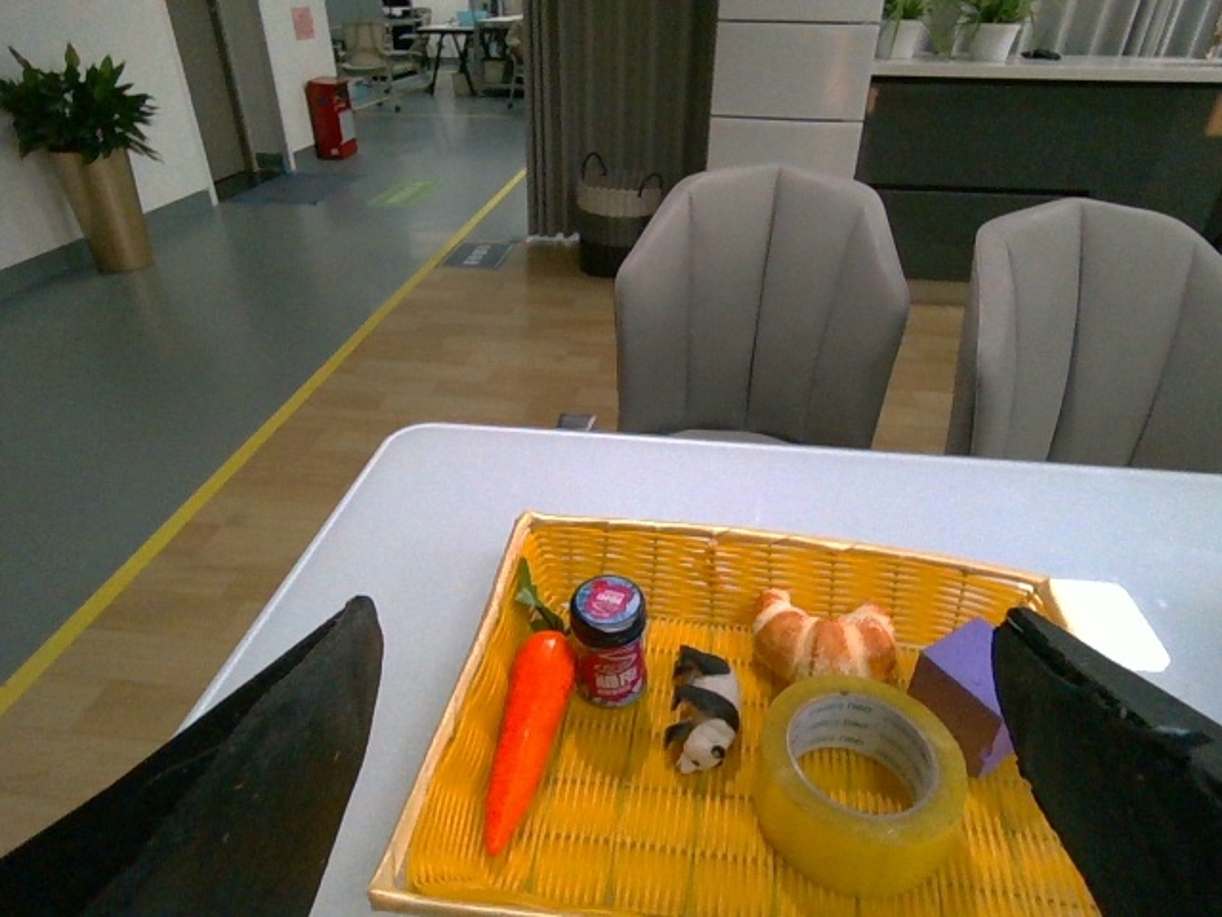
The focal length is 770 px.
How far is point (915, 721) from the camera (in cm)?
43.0
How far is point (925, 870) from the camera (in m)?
0.385
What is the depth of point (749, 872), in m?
0.406
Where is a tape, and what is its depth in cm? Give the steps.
Pixel: (850, 851)
Opposite edges: (757, 772), (965, 802)
Span in pixels = sqrt((965 - 757)^2 + (802 - 772)^2) = 210 px
Actual span: about 10.5 cm
Distance = focal length * actual span / span in pixels = 770 * 10.5 / 210 = 38.5 cm
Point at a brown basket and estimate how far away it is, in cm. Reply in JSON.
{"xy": [621, 835], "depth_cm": 42.2}
